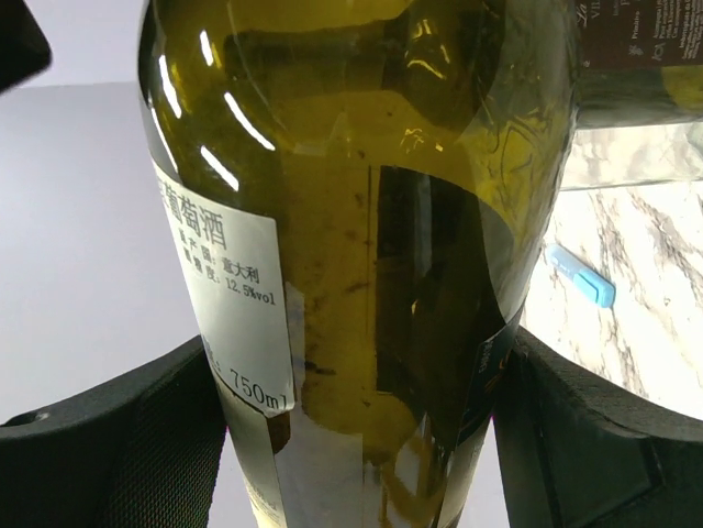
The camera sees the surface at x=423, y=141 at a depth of 6.4 cm.
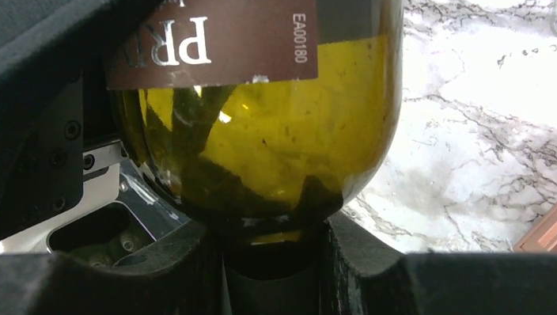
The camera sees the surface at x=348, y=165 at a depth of 8.1 cm.
